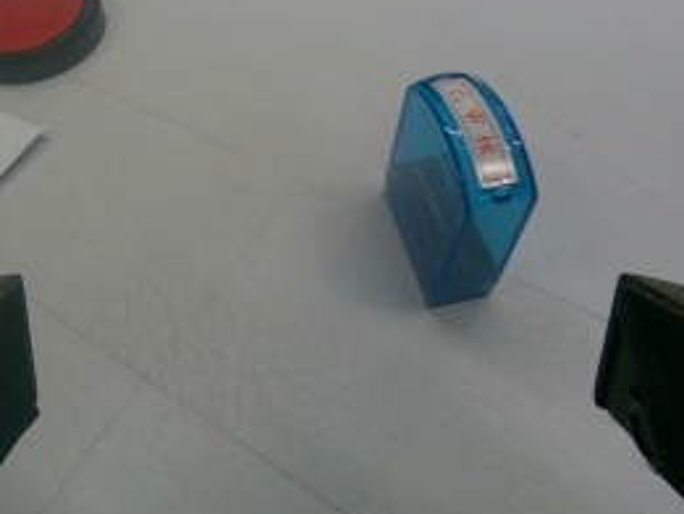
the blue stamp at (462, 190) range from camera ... 14.7cm
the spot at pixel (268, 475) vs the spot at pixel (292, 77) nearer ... The spot at pixel (268, 475)
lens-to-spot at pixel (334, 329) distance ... 18.6cm
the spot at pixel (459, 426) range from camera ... 17.2cm
